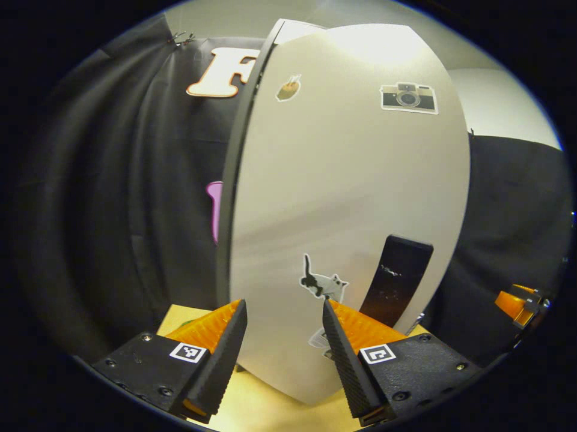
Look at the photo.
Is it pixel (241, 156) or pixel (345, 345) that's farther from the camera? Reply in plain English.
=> Measured from the camera, the farther of pixel (241, 156) and pixel (345, 345) is pixel (241, 156).
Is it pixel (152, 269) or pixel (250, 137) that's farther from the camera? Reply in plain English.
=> Measured from the camera, the farther of pixel (152, 269) and pixel (250, 137) is pixel (152, 269).
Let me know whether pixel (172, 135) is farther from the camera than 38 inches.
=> no
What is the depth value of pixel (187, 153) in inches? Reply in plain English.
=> The camera is separated from pixel (187, 153) by 19.9 inches.
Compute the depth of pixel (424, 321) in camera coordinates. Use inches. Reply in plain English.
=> The distance between the camera and pixel (424, 321) comes out to 18.3 inches.
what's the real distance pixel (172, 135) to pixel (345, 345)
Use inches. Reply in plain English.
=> The straight-line distance between pixel (172, 135) and pixel (345, 345) is 26.1 inches.
